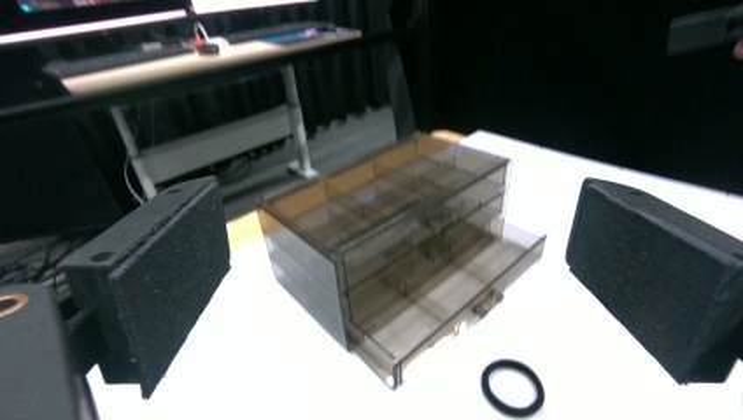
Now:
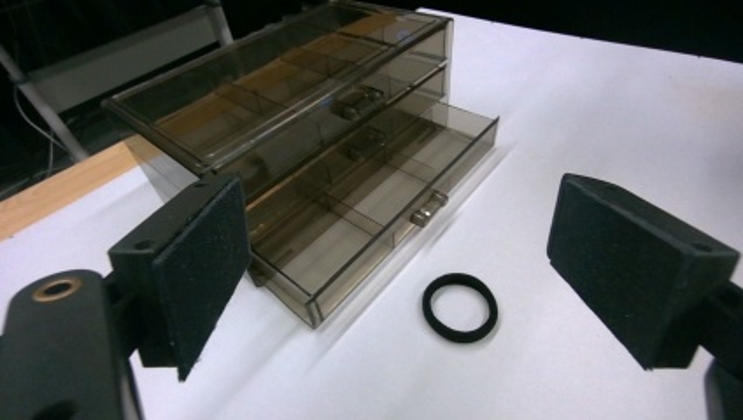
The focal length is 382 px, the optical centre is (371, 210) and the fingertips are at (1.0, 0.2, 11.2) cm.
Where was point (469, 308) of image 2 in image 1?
[520, 388]
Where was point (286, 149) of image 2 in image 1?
[386, 248]
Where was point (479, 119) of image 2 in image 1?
[530, 236]
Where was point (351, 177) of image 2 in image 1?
[425, 272]
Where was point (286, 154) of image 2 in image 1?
[385, 252]
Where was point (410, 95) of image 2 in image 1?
[477, 212]
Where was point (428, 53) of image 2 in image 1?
[492, 181]
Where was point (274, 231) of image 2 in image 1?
[365, 309]
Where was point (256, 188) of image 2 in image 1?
[361, 274]
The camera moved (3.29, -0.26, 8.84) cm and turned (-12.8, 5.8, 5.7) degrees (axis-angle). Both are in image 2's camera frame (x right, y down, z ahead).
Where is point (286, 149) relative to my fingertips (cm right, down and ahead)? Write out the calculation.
Match in image 1: (386, 248)
Lens distortion: small
Corrected for the turn = (386, 248) rotated by (12.8, -5.8, -5.7) degrees = (347, 163)
Shift in x = 347 - 286 = 61 px
Pixels from centre = 347 - 371 = -24 px
Depth = (focal length × move right - pixels from centre × move ahead) / shift = (382 × 3.29 - (-24) × 8.84) / 61 = (1256.78 - (-212.16)) / 61 = 1468.94 / 61 = 24.1 cm
Right of the camera = (x - centre x) × depth / focal length = (286 - 371) × 24.1 / 382 = -5.4 cm
Down from the camera = (y - centre y) × depth / focal length = (149 - 210) × 24.1 / 382 = -3.8 cm
From the fingertips = (right, down, depth) - fingertips = (-5.4, -3.8, 24.1) - (1.0, 0.2, 11.2) = (-6.4, -4.0, 12.9) cm
Would the fingertips close on that exact spot? no
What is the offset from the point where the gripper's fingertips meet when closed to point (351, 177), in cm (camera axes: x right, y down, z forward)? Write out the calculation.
Match in image 1: (425, 272)
Lens distortion: small
Corrected for the turn = (425, 272) rotated by (12.8, -5.8, -5.7) degrees = (387, 182)
Shift in x = 387 - 351 = 36 px
Pixels from centre = 387 - 371 = 16 px
Depth = (focal length × move right - pixels from centre × move ahead) / shift = (382 × 3.29 - 16 × 8.84) / 36 = (1256.78 - 141.44) / 36 = 1115.34 / 36 = 31.0 cm
Right of the camera = (x - centre x) × depth / focal length = (351 - 371) × 31.0 / 382 = -1.6 cm
Down from the camera = (y - centre y) × depth / focal length = (177 - 210) × 31.0 / 382 = -2.7 cm
From the fingertips = (right, down, depth) - fingertips = (-1.6, -2.7, 31.0) - (1.0, 0.2, 11.2) = (-2.6, -2.9, 19.8) cm
Would the fingertips close on that exact spot? no
